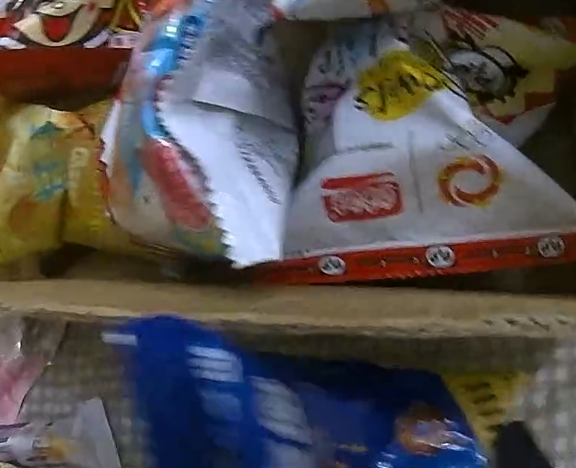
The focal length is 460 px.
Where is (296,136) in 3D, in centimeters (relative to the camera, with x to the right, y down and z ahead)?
(0.2, -2.9, 13.3)

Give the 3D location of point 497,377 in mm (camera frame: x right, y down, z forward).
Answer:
(61, 42, 121)

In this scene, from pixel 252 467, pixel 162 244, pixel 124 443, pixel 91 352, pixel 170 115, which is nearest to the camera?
pixel 252 467

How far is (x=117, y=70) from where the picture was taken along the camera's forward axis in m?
0.17

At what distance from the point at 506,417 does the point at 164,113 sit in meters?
0.12

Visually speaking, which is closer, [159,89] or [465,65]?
[159,89]

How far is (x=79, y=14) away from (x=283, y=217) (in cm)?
13.3

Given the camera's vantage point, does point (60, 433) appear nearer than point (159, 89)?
No

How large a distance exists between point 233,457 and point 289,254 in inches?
3.16

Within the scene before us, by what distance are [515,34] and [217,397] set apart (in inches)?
4.83

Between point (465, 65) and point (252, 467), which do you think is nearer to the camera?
point (252, 467)

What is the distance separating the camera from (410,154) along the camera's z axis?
0.362 feet

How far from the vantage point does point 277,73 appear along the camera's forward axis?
124 mm

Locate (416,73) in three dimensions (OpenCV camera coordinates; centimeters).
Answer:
(3.1, -4.2, 10.9)

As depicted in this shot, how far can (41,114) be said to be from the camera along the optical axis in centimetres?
15.2

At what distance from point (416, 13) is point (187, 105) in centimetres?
6.5

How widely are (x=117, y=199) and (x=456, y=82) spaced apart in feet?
0.34

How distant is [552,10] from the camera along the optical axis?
0.12 m

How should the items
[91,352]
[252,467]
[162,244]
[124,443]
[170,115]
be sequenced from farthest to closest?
[91,352]
[124,443]
[162,244]
[170,115]
[252,467]

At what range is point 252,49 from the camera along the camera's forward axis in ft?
0.37

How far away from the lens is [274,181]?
11.3cm

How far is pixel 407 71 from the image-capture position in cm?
11.0

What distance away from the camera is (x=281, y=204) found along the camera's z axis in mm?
108
